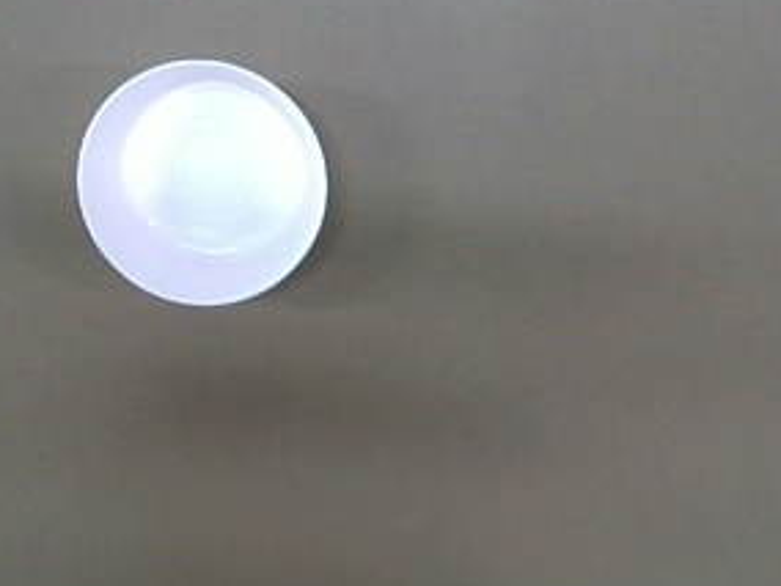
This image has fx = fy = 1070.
How wide should I open the fingers to get around the white bowl at <199, 166> (m)? Answer in JSON.
=> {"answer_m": 0.123}
What's the range from the camera to the white bowl at <199, 166> (m)? Answer in JSON.
=> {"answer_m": 0.555}
